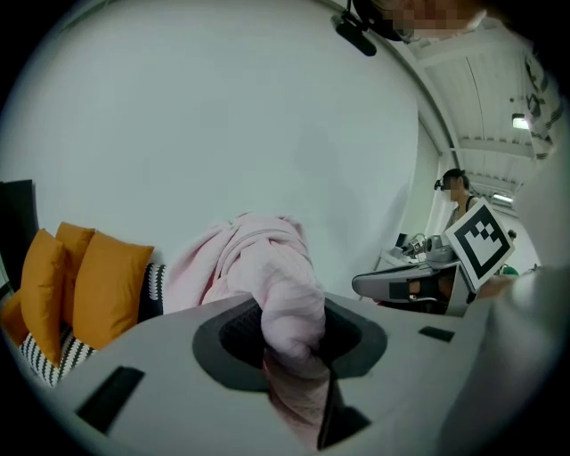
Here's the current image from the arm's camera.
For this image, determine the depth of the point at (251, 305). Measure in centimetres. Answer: 7.9 centimetres
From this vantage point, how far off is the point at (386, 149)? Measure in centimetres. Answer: 77.3 centimetres
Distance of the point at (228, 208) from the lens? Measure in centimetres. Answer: 54.1 centimetres
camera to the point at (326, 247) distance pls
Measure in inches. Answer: 31.0 inches
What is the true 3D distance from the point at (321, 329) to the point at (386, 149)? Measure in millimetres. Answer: 1185 millimetres
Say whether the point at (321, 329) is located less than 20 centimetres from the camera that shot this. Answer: yes
